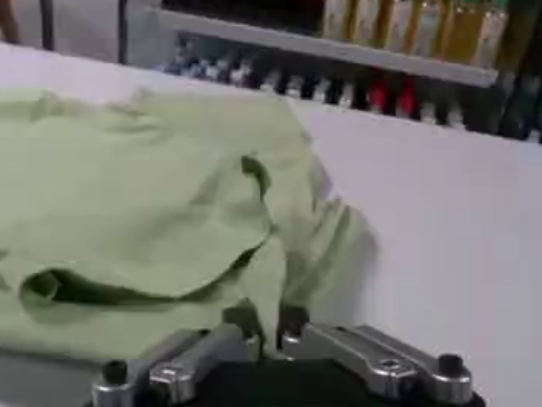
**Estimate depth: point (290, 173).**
~41 cm

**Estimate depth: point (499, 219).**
~42 cm

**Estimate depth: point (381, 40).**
~127 cm

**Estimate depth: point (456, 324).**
~30 cm

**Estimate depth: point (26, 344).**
~23 cm

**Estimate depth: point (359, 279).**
~32 cm

